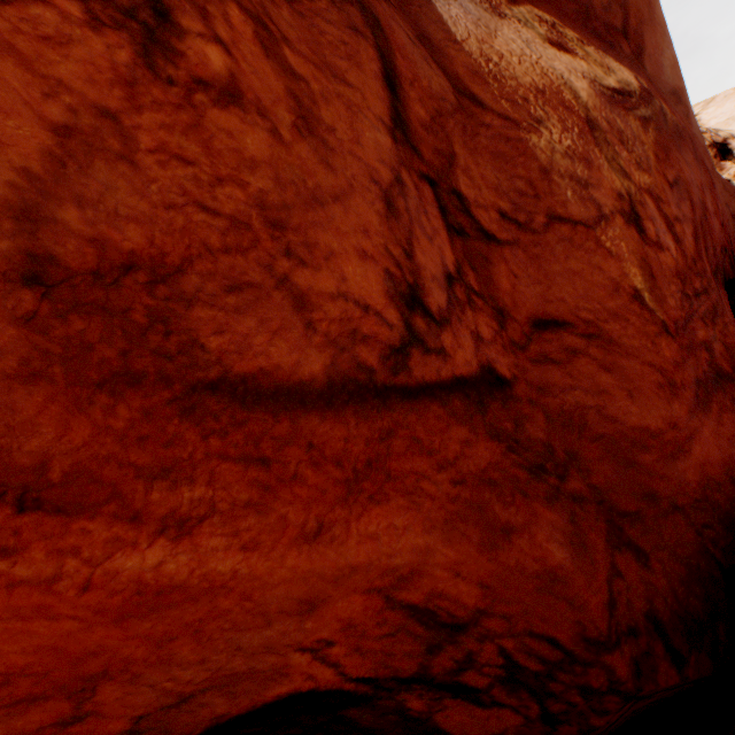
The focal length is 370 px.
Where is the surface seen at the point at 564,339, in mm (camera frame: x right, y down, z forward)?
(1637, -234, 3055)

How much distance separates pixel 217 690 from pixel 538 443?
257 cm

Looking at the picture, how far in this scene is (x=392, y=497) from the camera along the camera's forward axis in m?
2.04

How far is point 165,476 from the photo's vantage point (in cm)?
138

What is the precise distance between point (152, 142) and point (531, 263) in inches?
110

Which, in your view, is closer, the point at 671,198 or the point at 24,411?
the point at 24,411

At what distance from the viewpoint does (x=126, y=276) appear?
1.22 meters

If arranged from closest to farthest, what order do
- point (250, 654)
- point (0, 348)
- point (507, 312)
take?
point (0, 348), point (250, 654), point (507, 312)

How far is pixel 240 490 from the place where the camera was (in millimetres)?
1558

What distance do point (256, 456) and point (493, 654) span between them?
97.5 inches

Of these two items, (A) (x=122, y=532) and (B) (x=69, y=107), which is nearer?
(B) (x=69, y=107)

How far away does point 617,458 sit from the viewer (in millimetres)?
2996

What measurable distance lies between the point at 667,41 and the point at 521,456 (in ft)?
27.4

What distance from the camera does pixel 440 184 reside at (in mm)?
2682

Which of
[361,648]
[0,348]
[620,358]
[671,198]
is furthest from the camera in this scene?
[671,198]

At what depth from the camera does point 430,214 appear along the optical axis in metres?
2.45

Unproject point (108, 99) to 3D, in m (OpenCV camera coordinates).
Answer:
(-0.84, -0.87, 1.20)

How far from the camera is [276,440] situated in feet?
5.25

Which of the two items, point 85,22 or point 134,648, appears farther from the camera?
point 134,648

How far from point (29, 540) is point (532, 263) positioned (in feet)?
11.3

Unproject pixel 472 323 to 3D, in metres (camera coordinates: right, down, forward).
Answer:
(0.72, -0.30, 2.51)

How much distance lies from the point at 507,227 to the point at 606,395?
159 centimetres

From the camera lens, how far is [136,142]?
1234 mm
